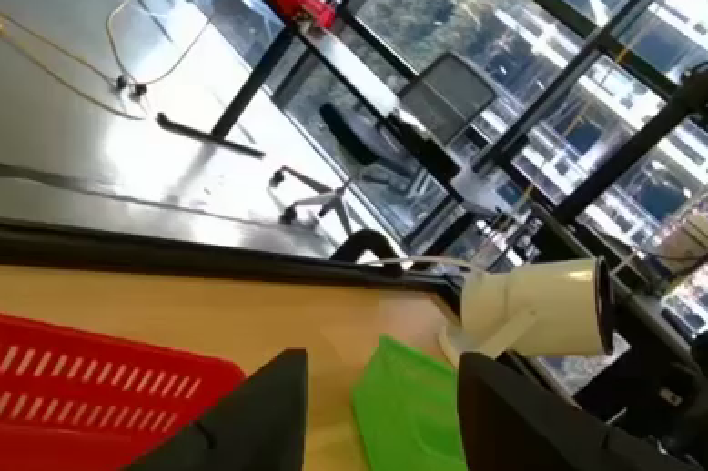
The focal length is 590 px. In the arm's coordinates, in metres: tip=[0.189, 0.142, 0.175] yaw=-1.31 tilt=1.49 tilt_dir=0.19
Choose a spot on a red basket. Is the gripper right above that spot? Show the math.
Red basket: at (39, 402)
Going straight down, the gripper lands: below the image
Gap right in the image ≈ -0.041 m
Gap up in the image ≈ 0.122 m
Image right, in the arm's axes = (cos(yaw), sin(yaw)) = (cos(-1.31), sin(-1.31)) = (0.258, -0.966)
Image up, in the arm's axes = (-sin(yaw), cos(yaw)) = (0.966, 0.258)
Move = gap right × image right + gap up × image up = -0.041 × (0.258, -0.966) + 0.122 × (0.966, 0.258) = (0.107, 0.071) m
New position = tip + move = (0.189, 0.142) + (0.107, 0.071) = (0.296, 0.213) m
Length of the move = √(0.107² + 0.071²) = 0.128 m
Lined up (within 0.02 m)? 0.128 ≥ 0.02, so no
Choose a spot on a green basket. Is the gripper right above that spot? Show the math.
Green basket: at (406, 388)
Going straight down, the gripper lands: below the image
Gap right in the image ≈ 0.183 m
Gap up in the image ≈ 0.287 m
Image right, in the arm's axes = (cos(yaw), sin(yaw)) = (cos(-1.31), sin(-1.31)) = (0.258, -0.966)
Image up, in the arm's axes = (-sin(yaw), cos(yaw)) = (0.966, 0.258)
Move = gap right × image right + gap up × image up = 0.183 × (0.258, -0.966) + 0.287 × (0.966, 0.258) = (0.324, -0.103) m
New position = tip + move = (0.189, 0.142) + (0.324, -0.103) = (0.513, 0.039) m
Length of the move = √(0.324² + (-0.103)²) = 0.340 m
Lined up (within 0.02 m)? 0.340 ≥ 0.02, so no
